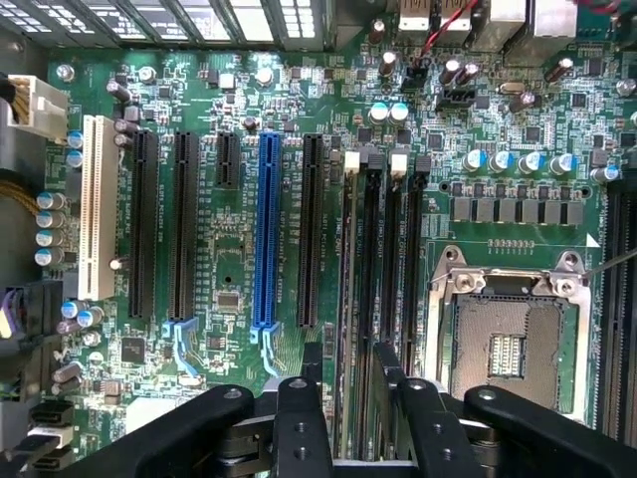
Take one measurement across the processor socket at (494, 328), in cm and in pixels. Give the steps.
Actual size ≈ 7.7 cm
Edge pixels: (426, 323), (589, 337)
Size in pixels = √((589 − 426)² + (337 − 323)²) = 164 px
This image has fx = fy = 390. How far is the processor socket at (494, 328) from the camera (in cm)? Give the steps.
Distance = focal length × actual size / size in pixels = 390 × 7.7 / 164 = 18.3 cm
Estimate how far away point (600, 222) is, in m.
0.183
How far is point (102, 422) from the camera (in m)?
0.196
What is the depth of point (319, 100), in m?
0.189
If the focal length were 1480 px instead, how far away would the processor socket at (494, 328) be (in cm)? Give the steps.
Distance = focal length × actual size / size in pixels = 1480 × 7.7 / 164 = 69.5 cm
